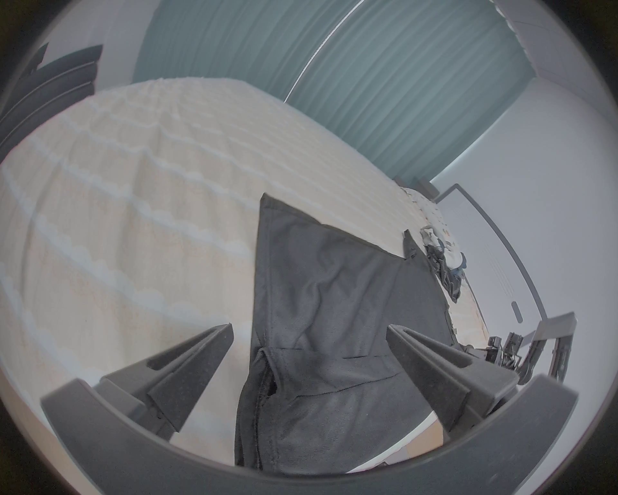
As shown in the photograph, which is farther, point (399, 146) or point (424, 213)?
point (399, 146)

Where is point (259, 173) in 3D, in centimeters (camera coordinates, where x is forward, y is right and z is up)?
(26.8, -8.4, 12.8)

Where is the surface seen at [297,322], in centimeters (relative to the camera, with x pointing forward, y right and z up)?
(15.3, -1.0, -7.2)

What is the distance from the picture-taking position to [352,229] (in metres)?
0.34

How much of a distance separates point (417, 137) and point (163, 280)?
2.00 metres

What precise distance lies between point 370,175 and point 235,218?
2.692ft

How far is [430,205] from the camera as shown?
1.24 metres

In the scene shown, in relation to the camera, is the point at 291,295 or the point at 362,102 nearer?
the point at 291,295

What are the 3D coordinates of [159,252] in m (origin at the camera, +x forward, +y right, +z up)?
(0.118, -0.132, -0.004)

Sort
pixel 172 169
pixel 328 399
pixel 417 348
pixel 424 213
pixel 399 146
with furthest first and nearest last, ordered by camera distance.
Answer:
1. pixel 399 146
2. pixel 424 213
3. pixel 172 169
4. pixel 328 399
5. pixel 417 348

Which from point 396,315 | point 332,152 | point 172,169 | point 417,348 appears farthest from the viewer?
point 332,152

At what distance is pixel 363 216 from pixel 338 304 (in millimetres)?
289

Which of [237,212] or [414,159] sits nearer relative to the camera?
[237,212]

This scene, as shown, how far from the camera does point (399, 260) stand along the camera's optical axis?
0.38m

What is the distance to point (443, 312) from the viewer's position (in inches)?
16.04

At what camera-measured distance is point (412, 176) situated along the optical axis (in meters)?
1.64

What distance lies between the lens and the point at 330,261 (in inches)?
9.05

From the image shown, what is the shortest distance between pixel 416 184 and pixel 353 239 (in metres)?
1.91

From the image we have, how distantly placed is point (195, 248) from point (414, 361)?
0.18m

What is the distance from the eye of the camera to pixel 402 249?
457 millimetres

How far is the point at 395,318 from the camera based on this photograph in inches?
9.63

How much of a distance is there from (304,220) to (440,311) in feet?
1.58

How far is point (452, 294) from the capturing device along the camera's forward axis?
21.02 inches
